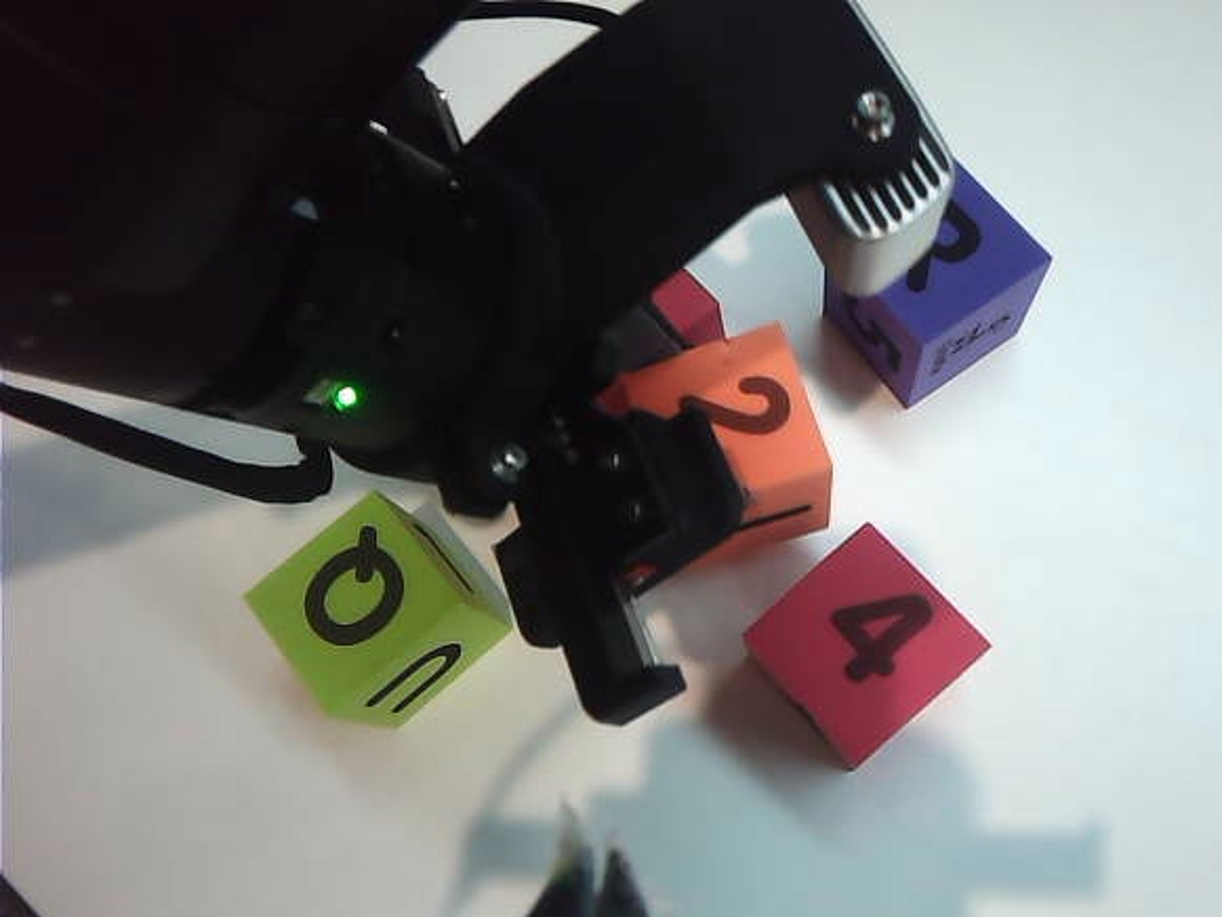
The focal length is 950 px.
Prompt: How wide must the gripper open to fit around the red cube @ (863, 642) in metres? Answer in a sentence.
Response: I'd say 0.052 metres.

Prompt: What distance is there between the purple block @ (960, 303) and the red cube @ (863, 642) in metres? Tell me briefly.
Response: Looks like 0.111 metres.

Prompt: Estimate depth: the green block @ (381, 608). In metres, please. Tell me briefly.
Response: 0.291 metres from the camera.

